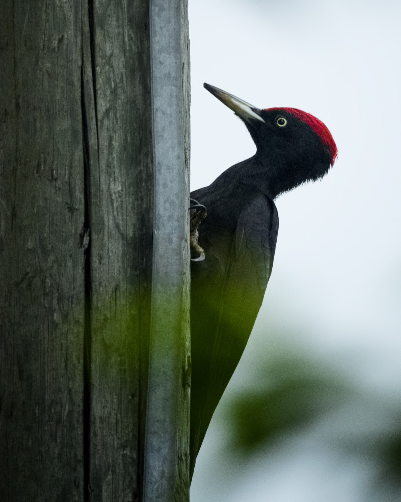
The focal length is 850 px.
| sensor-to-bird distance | 80 centimetres. |
